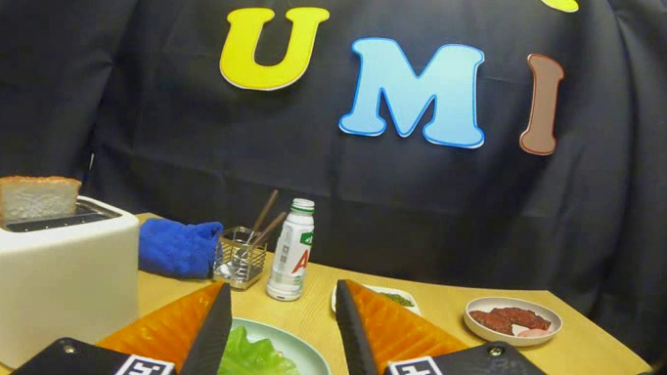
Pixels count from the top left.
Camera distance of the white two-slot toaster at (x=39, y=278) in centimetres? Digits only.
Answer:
15.9
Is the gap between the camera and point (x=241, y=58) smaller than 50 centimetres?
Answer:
No.
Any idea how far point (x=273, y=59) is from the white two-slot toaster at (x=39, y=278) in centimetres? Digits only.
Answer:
82.0
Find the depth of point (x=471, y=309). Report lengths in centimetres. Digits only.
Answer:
53.7
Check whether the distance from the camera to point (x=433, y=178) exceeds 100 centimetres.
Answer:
No.
